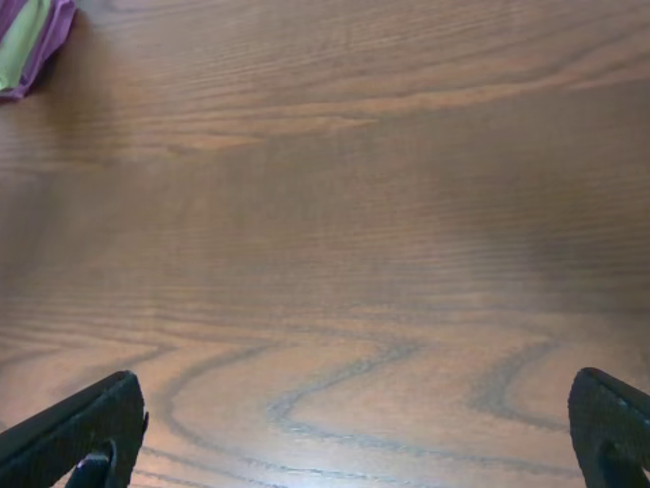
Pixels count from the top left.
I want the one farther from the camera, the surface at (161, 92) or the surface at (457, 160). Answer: the surface at (161, 92)
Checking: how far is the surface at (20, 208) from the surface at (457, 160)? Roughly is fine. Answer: 447 millimeters
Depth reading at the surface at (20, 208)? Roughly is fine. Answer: 477 millimeters
